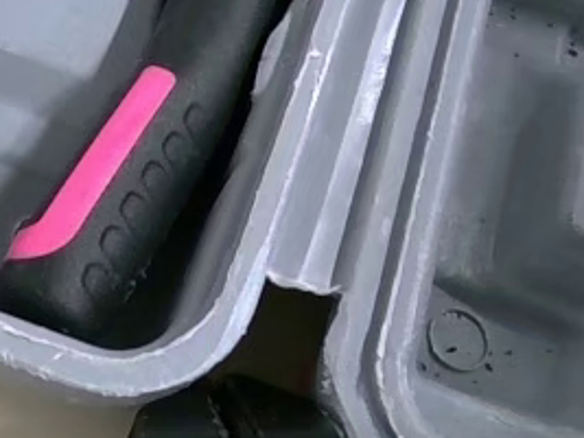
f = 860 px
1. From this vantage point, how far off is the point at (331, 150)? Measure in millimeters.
90 mm from the camera.
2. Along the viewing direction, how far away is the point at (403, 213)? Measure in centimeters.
Maybe 8.9 cm.
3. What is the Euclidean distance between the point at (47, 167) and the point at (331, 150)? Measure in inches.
It comes to 1.3 in.
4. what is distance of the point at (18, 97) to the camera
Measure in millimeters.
100 mm or so.
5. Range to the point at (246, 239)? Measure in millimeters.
Approximately 83 mm.
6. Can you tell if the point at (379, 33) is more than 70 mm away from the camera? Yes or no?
Yes
